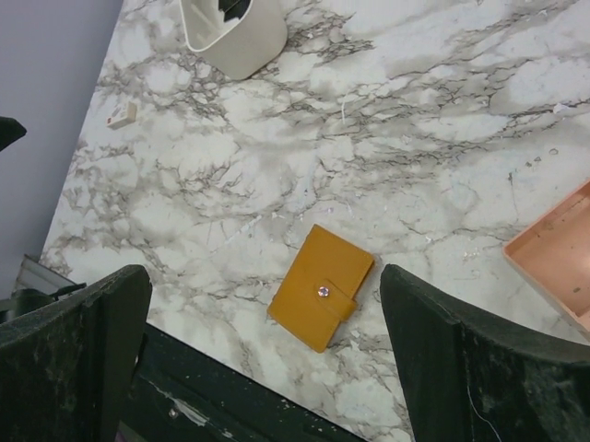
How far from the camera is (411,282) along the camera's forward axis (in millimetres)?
121

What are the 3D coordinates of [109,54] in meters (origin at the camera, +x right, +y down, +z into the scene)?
(-0.346, -0.309, 0.725)

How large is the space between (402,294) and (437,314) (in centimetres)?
2.7

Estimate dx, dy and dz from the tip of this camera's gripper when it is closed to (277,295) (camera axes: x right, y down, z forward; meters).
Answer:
(-0.007, 0.056, 0.258)

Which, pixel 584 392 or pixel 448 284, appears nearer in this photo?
pixel 584 392

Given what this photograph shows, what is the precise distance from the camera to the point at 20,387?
74mm

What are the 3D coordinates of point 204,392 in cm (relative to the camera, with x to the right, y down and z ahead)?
(-10.4, 19.5, 44.7)

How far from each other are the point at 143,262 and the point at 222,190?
16.3 centimetres

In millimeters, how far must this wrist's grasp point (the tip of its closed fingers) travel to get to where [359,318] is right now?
247

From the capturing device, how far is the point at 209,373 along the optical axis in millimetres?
449

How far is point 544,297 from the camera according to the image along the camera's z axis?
0.987 ft

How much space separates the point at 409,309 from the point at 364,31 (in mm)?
401

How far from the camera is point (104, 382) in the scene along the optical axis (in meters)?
0.109

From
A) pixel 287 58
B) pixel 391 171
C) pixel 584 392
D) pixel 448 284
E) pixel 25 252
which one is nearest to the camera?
pixel 584 392

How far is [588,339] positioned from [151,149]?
0.556m

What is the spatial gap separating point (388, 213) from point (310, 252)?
8.4 cm

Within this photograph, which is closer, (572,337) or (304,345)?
(572,337)

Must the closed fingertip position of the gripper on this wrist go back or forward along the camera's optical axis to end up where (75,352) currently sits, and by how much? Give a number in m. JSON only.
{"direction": "back", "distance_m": 0.055}

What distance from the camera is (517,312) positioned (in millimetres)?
312

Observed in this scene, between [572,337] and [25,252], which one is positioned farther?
[25,252]

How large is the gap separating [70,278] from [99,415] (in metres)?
0.616

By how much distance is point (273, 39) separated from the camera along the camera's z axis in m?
0.477

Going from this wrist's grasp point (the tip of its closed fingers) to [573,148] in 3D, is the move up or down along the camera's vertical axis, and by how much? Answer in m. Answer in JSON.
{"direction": "up", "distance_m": 0.076}

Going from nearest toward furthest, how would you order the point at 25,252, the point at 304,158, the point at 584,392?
the point at 584,392 < the point at 304,158 < the point at 25,252

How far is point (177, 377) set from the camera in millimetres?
473

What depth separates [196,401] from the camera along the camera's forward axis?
1.477 ft

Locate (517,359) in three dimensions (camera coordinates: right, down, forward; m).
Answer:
(0.036, 0.023, 0.066)
